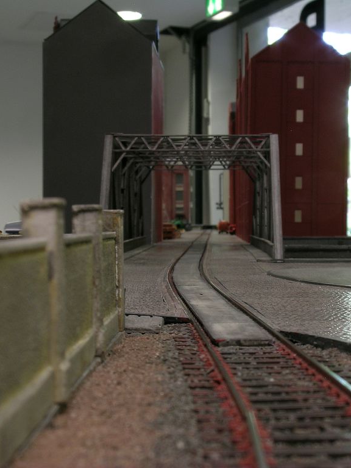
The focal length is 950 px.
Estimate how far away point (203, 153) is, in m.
0.732
